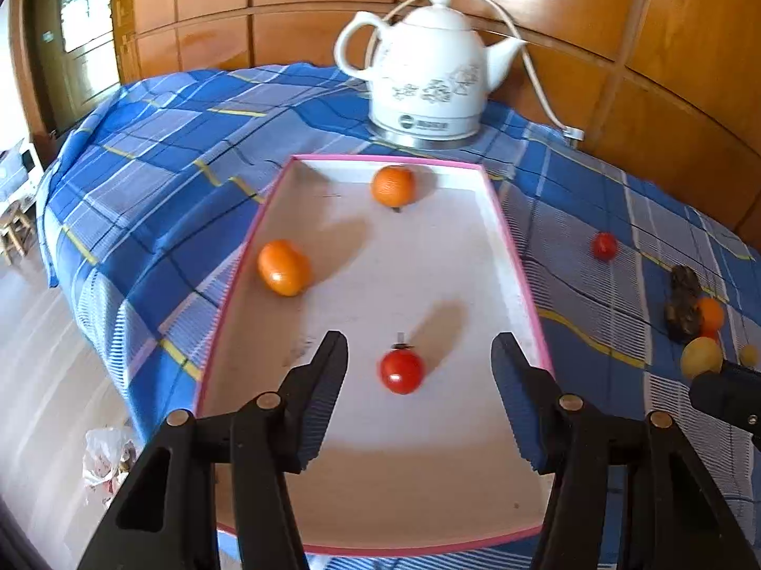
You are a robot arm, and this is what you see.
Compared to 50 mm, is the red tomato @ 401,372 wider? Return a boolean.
False
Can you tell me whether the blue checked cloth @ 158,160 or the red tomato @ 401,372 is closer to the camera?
red tomato
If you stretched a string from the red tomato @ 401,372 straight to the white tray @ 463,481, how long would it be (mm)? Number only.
71
